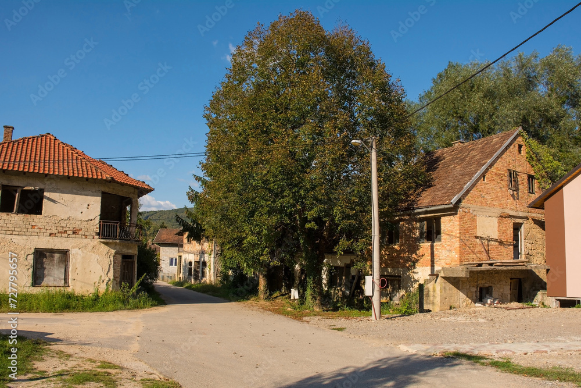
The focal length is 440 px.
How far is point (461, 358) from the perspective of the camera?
10203 millimetres

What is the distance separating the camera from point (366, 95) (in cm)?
2016

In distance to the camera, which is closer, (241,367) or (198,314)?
(241,367)

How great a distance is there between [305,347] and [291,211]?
826cm

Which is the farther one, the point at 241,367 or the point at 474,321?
the point at 474,321

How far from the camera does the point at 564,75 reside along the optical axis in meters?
31.6

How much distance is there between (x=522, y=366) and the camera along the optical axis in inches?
364

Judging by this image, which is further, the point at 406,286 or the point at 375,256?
the point at 406,286

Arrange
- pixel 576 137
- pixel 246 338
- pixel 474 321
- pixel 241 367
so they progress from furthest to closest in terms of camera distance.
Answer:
pixel 576 137, pixel 474 321, pixel 246 338, pixel 241 367

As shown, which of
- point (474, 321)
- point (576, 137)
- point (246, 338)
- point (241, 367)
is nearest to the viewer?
point (241, 367)

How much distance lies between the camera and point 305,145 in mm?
18750

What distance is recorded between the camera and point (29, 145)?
21812mm

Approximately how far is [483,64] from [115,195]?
98.0 feet

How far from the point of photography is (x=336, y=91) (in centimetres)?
2114

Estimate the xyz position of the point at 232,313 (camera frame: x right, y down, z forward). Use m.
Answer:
(-2.72, 5.60, 20.56)

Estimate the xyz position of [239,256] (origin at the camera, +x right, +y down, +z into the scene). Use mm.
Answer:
(-2561, 3096, 21766)

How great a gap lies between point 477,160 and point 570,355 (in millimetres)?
13594

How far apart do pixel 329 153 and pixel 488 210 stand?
8754mm

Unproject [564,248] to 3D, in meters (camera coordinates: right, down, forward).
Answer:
(12.60, 2.48, 20.09)

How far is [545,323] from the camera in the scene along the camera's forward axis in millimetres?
15336

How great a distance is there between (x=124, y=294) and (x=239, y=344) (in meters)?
11.0

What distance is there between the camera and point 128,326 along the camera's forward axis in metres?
15.4

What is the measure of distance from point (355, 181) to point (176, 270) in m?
43.4
